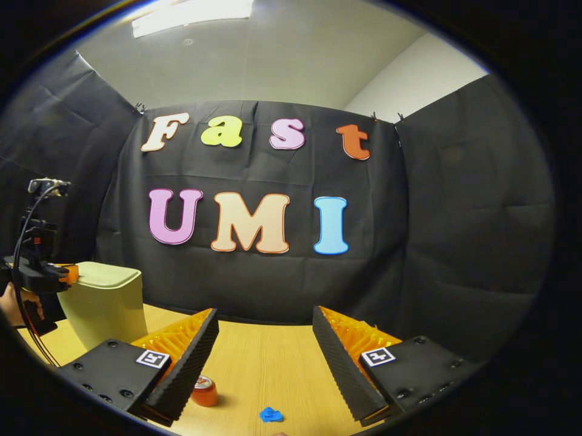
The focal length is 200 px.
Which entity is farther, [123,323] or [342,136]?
[342,136]

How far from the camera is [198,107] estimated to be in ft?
3.38

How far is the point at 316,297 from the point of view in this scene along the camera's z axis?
0.83 metres

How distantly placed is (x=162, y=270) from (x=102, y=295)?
606 mm

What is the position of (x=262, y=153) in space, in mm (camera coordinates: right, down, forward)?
(-139, -389, 994)

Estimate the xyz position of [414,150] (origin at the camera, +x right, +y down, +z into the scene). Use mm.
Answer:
(746, -466, 953)

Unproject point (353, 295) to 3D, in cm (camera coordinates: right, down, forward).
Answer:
(31.2, 40.6, 86.0)

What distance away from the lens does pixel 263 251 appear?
2.772ft

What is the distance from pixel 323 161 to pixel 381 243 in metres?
0.55

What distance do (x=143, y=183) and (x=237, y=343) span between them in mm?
972

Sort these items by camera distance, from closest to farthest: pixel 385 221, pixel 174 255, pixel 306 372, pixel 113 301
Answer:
pixel 113 301 < pixel 306 372 < pixel 174 255 < pixel 385 221

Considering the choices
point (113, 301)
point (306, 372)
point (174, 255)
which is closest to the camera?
point (113, 301)

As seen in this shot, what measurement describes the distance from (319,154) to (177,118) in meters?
0.91

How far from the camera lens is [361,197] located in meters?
0.96

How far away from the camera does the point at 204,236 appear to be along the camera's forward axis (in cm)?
82.1

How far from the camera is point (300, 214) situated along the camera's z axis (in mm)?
914

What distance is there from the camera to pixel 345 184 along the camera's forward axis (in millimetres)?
977

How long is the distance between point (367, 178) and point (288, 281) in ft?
2.32

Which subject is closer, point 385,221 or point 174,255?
point 174,255

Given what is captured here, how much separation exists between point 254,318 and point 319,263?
407 millimetres

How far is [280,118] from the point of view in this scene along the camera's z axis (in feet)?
3.53

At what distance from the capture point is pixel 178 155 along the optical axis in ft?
2.97

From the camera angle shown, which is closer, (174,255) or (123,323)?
(123,323)
